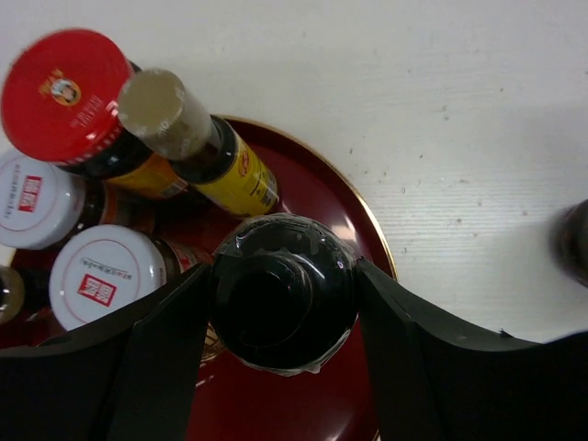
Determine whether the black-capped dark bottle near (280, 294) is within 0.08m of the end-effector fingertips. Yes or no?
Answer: Yes
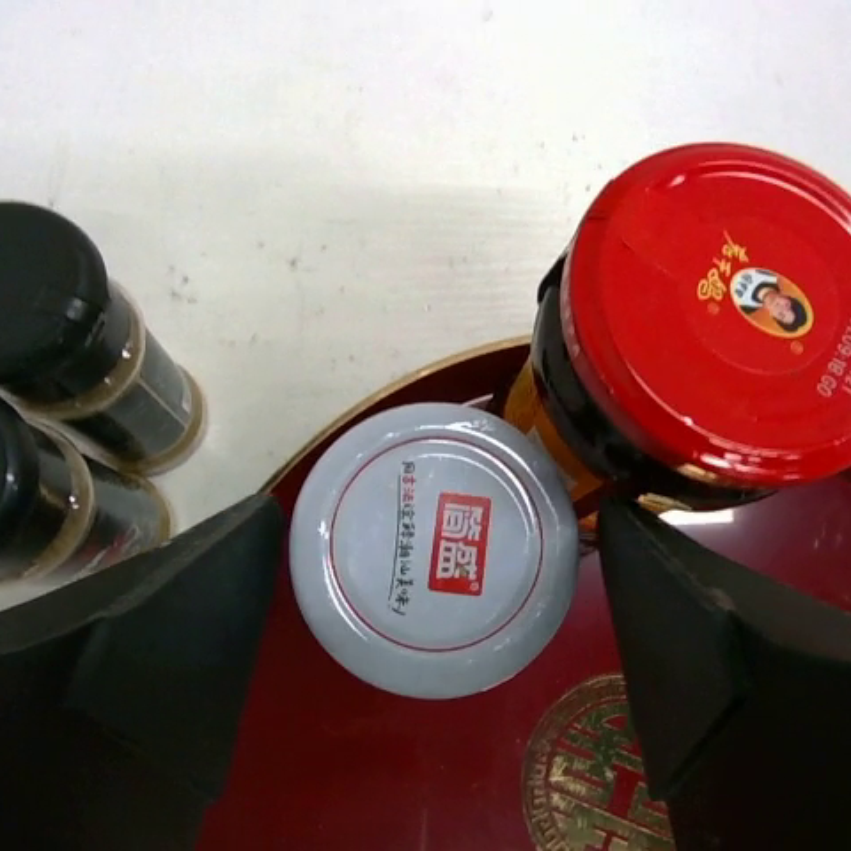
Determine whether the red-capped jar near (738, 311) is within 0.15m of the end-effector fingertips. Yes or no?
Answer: Yes
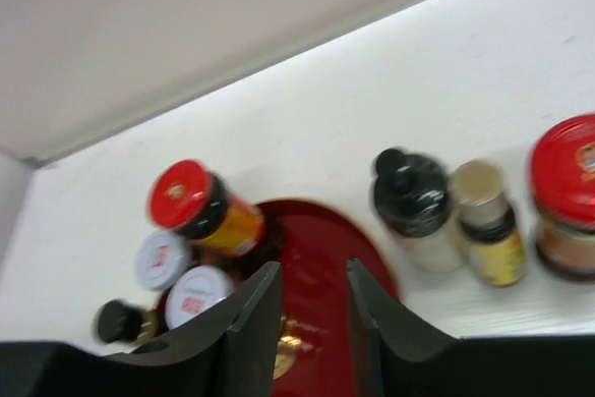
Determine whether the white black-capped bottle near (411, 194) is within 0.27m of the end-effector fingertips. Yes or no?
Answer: Yes
